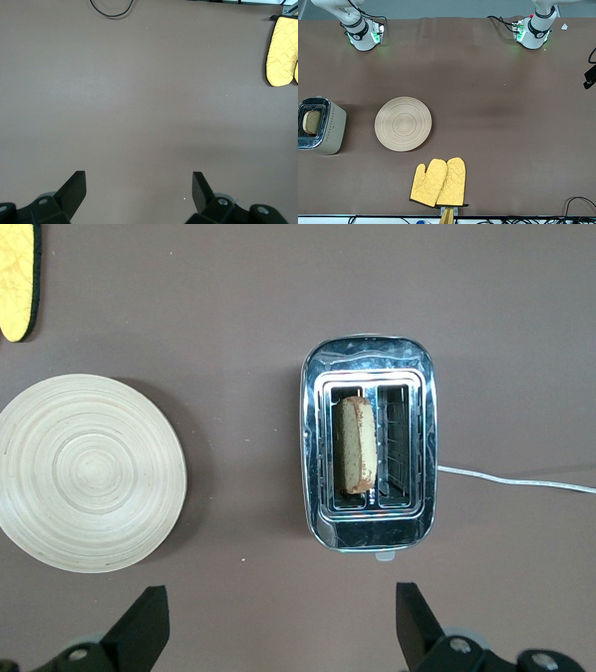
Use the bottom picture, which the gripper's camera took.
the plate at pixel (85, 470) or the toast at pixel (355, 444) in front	The toast
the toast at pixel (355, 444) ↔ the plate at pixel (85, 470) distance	45 centimetres
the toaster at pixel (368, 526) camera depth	44 centimetres
